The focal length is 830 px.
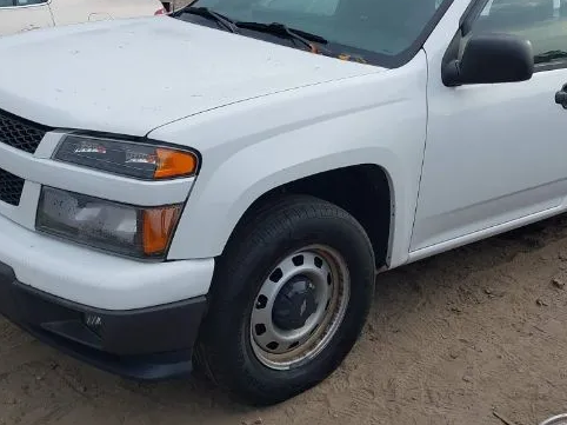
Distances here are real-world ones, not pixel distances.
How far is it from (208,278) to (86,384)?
964 millimetres

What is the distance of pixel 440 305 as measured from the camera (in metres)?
4.31

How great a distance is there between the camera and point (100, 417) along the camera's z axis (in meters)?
3.27

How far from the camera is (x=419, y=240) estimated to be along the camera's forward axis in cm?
370

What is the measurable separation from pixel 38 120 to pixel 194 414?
4.23 feet

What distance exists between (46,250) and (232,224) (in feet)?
2.03

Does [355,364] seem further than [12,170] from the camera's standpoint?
Yes

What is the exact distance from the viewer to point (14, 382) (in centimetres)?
344

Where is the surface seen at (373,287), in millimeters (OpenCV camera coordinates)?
(371, 308, 3434)

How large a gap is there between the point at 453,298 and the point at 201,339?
1.82 m

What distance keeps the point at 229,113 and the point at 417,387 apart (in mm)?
1515

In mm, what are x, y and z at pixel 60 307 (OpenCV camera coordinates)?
(-721, 307, 2762)

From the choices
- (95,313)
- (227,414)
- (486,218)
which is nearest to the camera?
(95,313)

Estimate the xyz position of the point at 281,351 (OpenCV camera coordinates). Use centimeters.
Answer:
(-1, 55, 334)

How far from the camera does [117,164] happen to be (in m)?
2.74

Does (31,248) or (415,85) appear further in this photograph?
(415,85)

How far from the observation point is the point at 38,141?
2.88 metres

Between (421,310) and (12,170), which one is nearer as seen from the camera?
(12,170)

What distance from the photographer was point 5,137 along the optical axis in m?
3.02

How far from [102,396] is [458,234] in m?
1.73

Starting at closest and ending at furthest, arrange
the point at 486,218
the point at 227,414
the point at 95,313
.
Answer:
the point at 95,313, the point at 227,414, the point at 486,218

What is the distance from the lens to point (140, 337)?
108 inches

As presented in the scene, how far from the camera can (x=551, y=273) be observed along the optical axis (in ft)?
15.7
